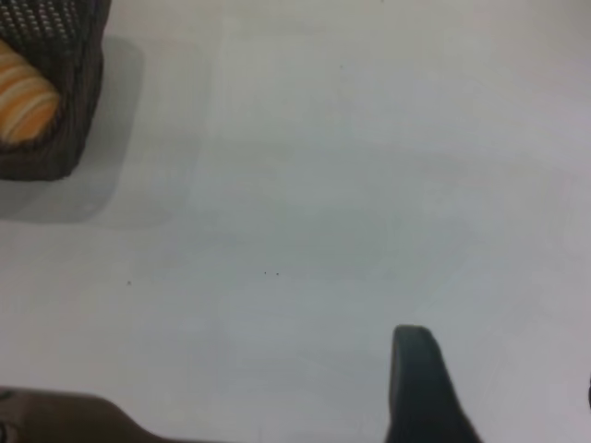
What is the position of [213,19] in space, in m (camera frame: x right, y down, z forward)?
(-0.077, -0.208, 0.570)

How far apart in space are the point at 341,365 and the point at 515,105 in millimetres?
295

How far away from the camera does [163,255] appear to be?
18.00 inches

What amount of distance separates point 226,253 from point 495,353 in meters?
0.221

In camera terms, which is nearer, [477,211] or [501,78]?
[477,211]

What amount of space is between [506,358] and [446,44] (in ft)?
1.013

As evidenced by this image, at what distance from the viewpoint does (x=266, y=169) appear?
0.494m

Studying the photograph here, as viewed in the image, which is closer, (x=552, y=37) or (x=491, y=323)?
(x=491, y=323)

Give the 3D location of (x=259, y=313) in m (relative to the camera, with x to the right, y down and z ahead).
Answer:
(-0.024, 0.068, 0.436)

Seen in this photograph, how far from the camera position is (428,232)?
468 millimetres

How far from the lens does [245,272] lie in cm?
45.1

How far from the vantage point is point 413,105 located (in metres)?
0.525

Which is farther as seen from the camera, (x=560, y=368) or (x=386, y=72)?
(x=386, y=72)

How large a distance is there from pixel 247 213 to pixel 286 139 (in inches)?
3.24

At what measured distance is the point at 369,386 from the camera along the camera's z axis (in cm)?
41.3

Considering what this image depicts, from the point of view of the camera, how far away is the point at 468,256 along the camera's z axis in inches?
18.05

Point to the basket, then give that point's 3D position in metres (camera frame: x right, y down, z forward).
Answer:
(55, 139), at (-0.162, -0.060, 0.391)

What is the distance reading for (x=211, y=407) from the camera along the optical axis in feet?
1.331
